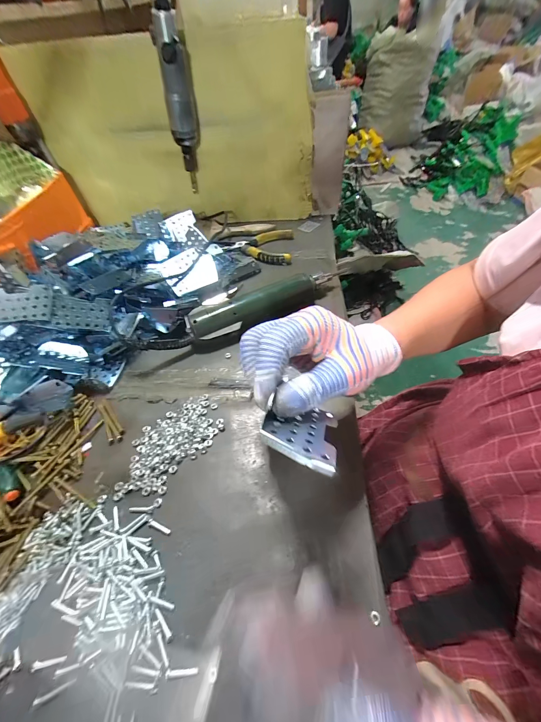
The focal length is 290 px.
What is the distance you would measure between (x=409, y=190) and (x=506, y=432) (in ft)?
8.79

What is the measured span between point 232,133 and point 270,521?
565 millimetres

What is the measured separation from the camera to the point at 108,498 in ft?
0.90

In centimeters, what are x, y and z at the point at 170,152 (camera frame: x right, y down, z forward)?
(-18.0, -37.4, 51.4)

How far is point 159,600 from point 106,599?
0.04 m

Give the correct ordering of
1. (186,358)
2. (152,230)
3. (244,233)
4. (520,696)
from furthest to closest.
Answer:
(244,233) > (152,230) > (186,358) > (520,696)

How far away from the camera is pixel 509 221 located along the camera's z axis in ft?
6.12

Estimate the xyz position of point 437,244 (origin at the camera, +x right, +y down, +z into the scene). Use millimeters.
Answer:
(1061, -740, 1816)

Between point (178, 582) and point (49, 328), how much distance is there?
0.31 meters

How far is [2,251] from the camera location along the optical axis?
16.10 inches

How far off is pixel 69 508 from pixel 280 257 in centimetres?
44.0

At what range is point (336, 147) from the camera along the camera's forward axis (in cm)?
49.9

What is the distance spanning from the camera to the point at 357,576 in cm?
22.9

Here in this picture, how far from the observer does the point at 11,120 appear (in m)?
0.47

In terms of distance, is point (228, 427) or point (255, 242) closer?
point (228, 427)

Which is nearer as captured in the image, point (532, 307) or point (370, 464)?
point (532, 307)

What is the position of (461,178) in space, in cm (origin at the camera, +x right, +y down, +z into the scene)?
(141.9, -135.2, 212.4)

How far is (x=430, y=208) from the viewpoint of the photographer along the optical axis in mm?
2125

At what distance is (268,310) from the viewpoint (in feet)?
1.32

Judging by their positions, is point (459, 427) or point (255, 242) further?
point (255, 242)

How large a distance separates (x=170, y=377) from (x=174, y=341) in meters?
0.05

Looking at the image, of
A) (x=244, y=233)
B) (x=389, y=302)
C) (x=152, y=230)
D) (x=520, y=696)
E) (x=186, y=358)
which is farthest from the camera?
(x=389, y=302)

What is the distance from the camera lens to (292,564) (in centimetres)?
23.3
